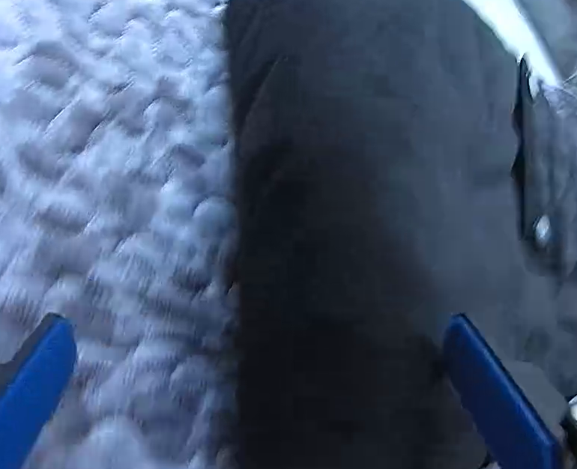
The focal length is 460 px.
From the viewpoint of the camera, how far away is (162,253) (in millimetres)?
160

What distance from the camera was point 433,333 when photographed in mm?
148

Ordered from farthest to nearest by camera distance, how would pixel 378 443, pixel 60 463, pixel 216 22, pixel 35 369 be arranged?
pixel 216 22
pixel 378 443
pixel 60 463
pixel 35 369

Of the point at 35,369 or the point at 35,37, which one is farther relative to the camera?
the point at 35,37

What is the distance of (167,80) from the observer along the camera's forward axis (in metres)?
0.186

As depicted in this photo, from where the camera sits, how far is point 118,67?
0.171m

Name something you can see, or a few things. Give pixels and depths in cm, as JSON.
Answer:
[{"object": "folded black fabric pants", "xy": [355, 211], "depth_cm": 15.5}]

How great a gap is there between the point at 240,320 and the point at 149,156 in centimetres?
7.1

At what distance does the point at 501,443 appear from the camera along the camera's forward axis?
0.092 meters

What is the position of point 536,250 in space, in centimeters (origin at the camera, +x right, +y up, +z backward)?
(14.0, -1.2, -23.3)

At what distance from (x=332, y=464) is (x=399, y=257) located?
0.242 feet

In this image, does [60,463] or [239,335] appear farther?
[239,335]

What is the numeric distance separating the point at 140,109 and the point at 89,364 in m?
0.101

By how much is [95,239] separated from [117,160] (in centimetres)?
3.2

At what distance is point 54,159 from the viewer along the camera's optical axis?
0.142 m

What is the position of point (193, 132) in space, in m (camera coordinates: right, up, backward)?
(-0.040, 0.043, -0.187)

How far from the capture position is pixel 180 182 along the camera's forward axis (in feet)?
0.572

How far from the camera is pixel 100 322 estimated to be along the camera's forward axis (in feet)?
0.449
